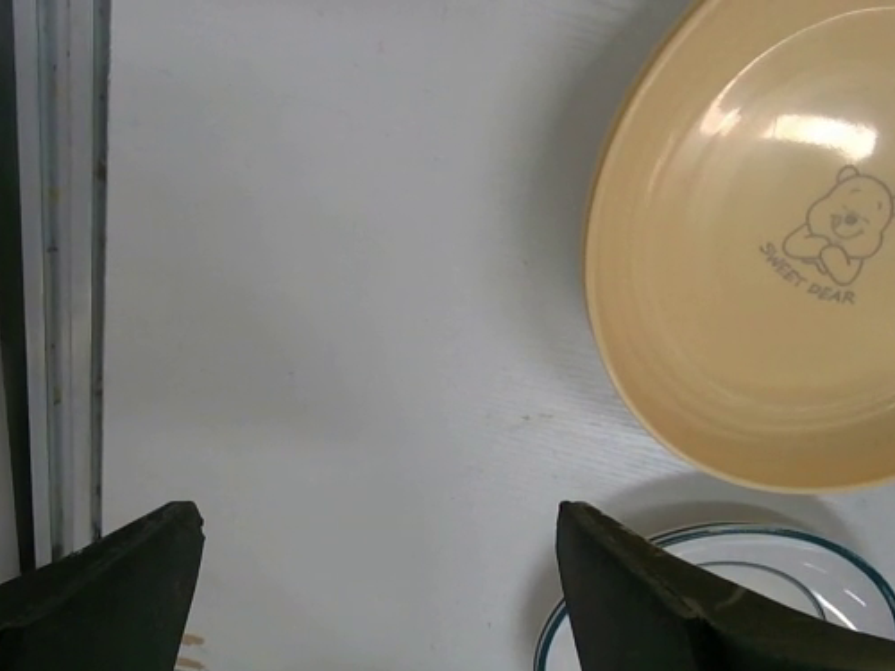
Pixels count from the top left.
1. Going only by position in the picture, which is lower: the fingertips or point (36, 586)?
Point (36, 586) is lower in the picture.
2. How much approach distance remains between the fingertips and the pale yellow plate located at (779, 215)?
14.4 cm or so.
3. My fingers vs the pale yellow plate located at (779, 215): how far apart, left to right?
14.7 cm to the right to line up with the pale yellow plate located at (779, 215).
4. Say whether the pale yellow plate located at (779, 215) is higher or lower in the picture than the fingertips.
In the picture, the pale yellow plate located at (779, 215) appears higher than the fingertips.
